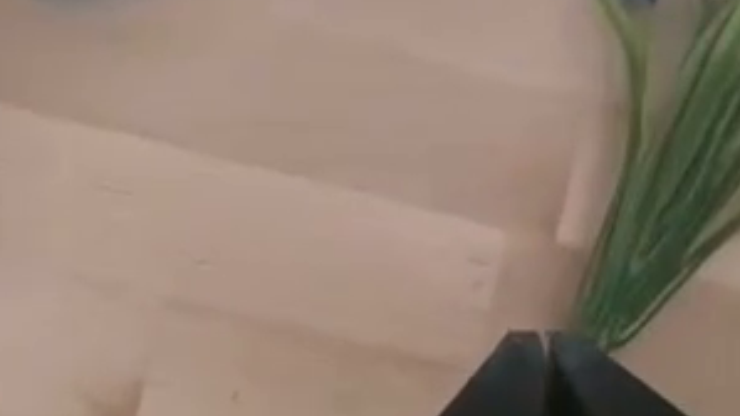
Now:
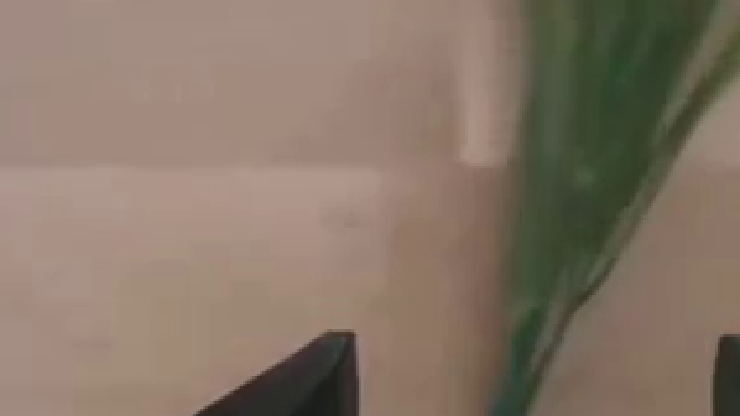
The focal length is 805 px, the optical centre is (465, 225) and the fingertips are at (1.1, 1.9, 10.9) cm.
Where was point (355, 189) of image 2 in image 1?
[483, 239]
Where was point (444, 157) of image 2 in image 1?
[547, 233]
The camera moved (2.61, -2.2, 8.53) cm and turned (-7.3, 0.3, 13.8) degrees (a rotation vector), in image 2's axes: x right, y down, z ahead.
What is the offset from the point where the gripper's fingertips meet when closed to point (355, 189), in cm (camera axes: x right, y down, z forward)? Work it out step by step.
Match in image 1: (483, 239)
Lens distortion: small
With the camera's turn undone = (483, 239) rotated by (7.3, -0.3, -13.8) degrees = (469, 133)
Parallax in x = 469 - 355 = 114 px
Pixels from centre = 469 - 465 = 4 px
Depth = (focal length * move right - pixels from centre * move ahead) / parallax = (805 * 2.61 - 4 * 8.53) / 114 = (2101.05 - 34.12) / 114 = 2066.93 / 114 = 18.1 cm
Right of the camera = (x - centre x) * depth / focal length = (355 - 465) * 18.1 / 805 = -2.5 cm
Down from the camera = (y - centre y) * depth / focal length = (189 - 225) * 18.1 / 805 = -0.8 cm
Offset = (right, down, depth) - fingertips = (-2.5, -0.8, 18.1) - (1.1, 1.9, 10.9) = (-3.6, -2.7, 7.2) cm
Between the fingers? no
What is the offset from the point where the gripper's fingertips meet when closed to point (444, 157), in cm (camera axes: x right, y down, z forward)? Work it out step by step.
Match in image 1: (547, 233)
Lens distortion: small
With the camera's turn undone = (547, 233) rotated by (7.3, -0.3, -13.8) degrees = (531, 111)
Parallax in x = 531 - 444 = 87 px
Pixels from centre = 531 - 465 = 66 px
Depth = (focal length * move right - pixels from centre * move ahead) / parallax = (805 * 2.61 - 66 * 8.53) / 87 = (2101.05 - 562.98) / 87 = 1538.07 / 87 = 17.7 cm
Right of the camera = (x - centre x) * depth / focal length = (444 - 465) * 17.7 / 805 = -0.5 cm
Down from the camera = (y - centre y) * depth / focal length = (157 - 225) * 17.7 / 805 = -1.5 cm
Offset = (right, down, depth) - fingertips = (-0.5, -1.5, 17.7) - (1.1, 1.9, 10.9) = (-1.6, -3.4, 6.8) cm
Between the fingers? no
